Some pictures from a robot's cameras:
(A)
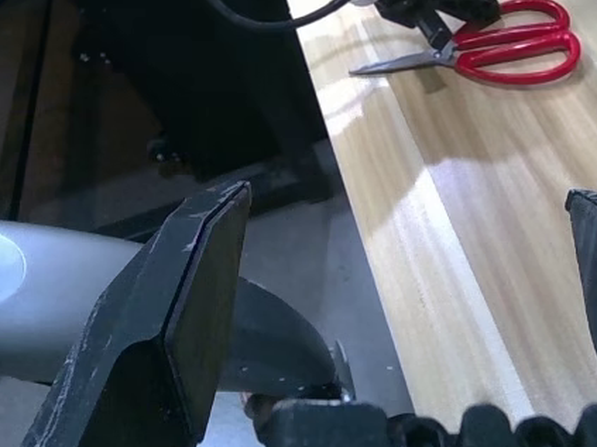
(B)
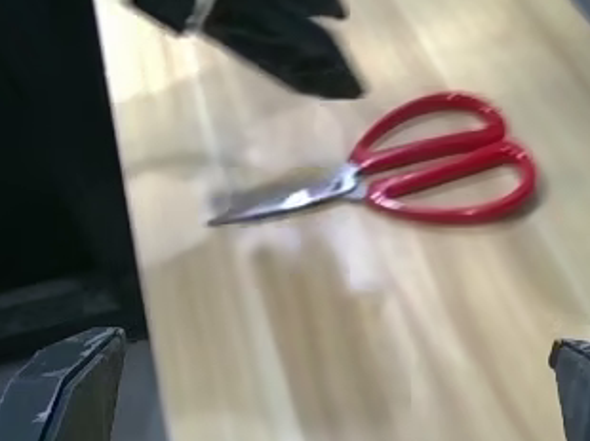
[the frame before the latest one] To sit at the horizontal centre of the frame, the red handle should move left.
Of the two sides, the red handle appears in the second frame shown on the right.
